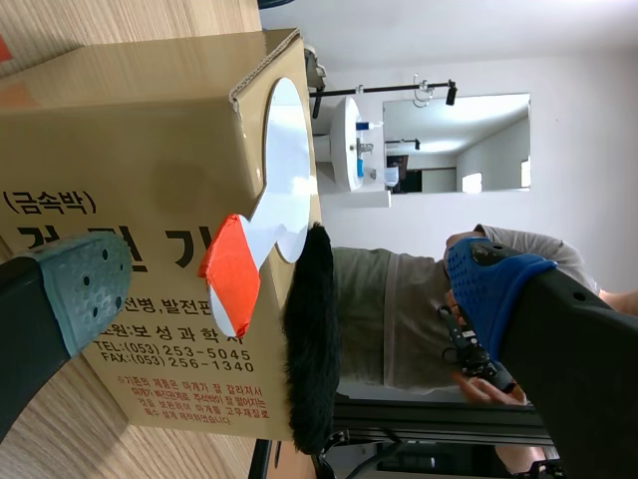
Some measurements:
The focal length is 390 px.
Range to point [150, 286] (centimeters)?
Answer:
Roughly 14.2 cm.
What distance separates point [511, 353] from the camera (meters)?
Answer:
It's roughly 0.087 m from the lens.
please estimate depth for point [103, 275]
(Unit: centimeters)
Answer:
10.1 cm, roughly.
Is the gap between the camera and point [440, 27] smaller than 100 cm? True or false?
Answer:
false
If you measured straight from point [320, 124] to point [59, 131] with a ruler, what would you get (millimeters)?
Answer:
It comes to 2353 mm.
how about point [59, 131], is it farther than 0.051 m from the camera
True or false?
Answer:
true
